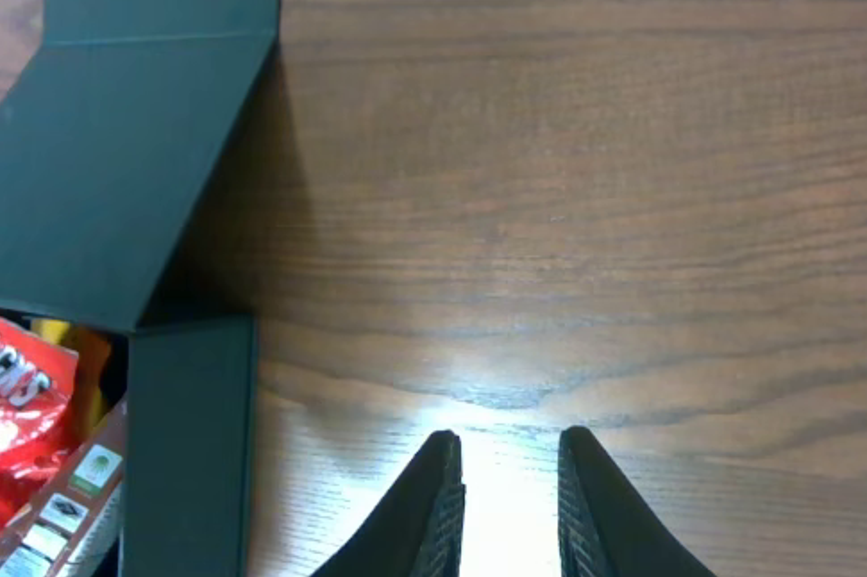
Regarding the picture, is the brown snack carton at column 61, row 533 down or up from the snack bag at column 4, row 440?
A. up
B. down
B
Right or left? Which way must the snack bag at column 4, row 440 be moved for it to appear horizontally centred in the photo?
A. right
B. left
A
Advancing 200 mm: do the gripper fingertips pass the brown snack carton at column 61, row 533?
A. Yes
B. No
A
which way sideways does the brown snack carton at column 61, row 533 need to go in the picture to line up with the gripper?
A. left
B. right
B
